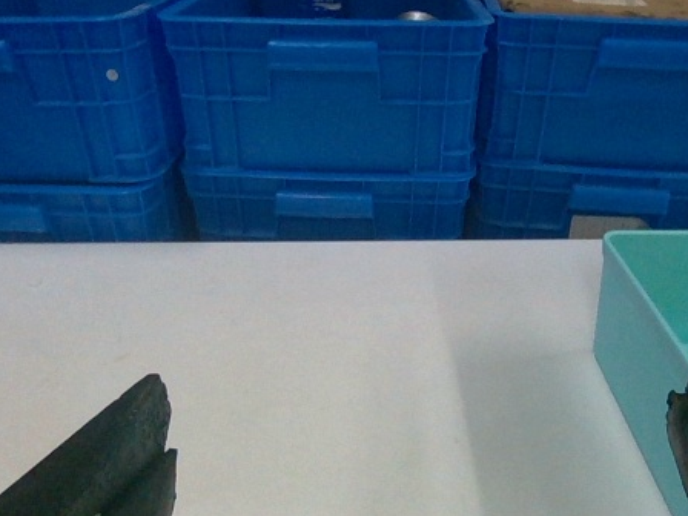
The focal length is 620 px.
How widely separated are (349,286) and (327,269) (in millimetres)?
35

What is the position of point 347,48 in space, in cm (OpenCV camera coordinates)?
(0.4, -19.0, 55.6)

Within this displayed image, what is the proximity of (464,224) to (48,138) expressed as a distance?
45.5cm

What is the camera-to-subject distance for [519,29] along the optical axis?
1.938 feet

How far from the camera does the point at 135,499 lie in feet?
0.285

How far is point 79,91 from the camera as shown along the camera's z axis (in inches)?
22.39

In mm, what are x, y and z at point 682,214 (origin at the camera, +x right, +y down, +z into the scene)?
(373, -48, 665)

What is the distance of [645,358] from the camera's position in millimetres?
368

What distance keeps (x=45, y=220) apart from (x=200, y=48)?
0.234 metres

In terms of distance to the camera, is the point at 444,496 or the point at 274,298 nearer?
the point at 444,496

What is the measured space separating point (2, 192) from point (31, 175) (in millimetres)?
35

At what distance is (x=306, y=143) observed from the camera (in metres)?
0.627

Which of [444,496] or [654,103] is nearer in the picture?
[444,496]

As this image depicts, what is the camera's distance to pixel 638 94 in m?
0.607

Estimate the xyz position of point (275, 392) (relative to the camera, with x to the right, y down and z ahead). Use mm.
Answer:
(-48, 96, 449)

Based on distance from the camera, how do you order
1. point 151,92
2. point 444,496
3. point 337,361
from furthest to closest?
point 151,92, point 337,361, point 444,496

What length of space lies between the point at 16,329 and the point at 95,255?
0.112 m

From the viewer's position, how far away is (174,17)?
1.877ft

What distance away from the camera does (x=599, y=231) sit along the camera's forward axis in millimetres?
689

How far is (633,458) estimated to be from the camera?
386mm

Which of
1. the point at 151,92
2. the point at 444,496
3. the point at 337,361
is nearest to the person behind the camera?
the point at 444,496

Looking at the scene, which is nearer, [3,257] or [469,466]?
[469,466]

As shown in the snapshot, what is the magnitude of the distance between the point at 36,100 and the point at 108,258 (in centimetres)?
15.8
